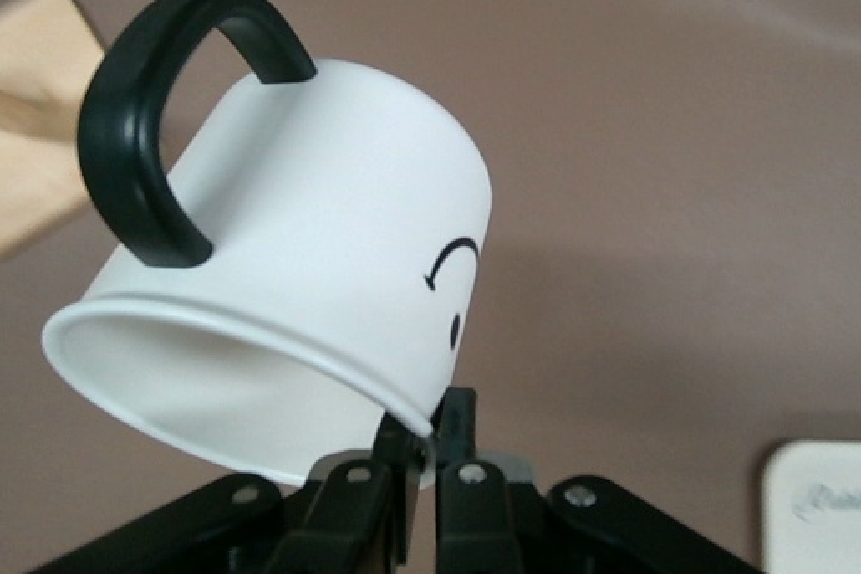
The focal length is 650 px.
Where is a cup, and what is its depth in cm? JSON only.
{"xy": [278, 300], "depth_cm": 12.0}
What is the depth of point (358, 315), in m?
0.127
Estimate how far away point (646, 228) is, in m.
0.517
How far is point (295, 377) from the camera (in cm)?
18.2
